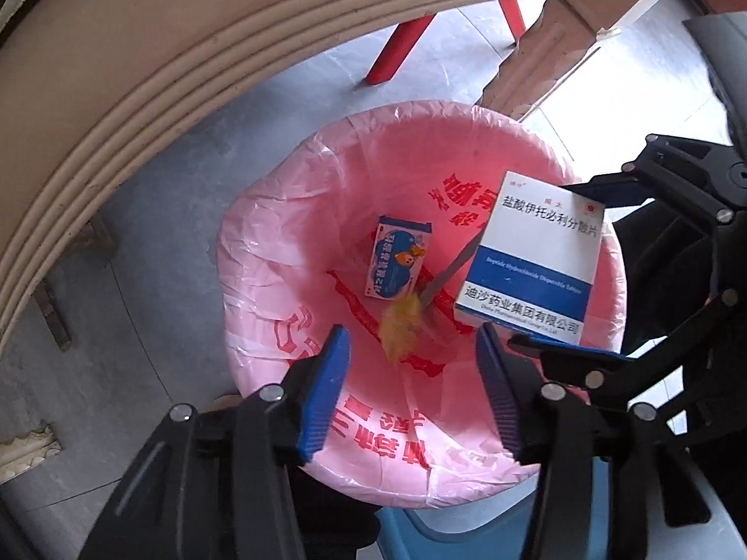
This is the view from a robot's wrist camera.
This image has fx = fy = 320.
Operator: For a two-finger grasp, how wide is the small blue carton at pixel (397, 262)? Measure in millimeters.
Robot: It's about 60 mm across.
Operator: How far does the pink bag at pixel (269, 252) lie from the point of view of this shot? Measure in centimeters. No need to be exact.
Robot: It's about 17 cm away.
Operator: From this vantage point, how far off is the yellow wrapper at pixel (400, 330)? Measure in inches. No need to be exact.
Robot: Maybe 16 in.
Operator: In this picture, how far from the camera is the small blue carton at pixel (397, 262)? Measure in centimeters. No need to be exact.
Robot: 38 cm from the camera.
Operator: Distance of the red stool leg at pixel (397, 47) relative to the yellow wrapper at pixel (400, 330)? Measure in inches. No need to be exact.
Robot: Around 16 in, point to point.
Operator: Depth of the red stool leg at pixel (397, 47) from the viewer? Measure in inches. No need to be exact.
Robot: About 16 in.
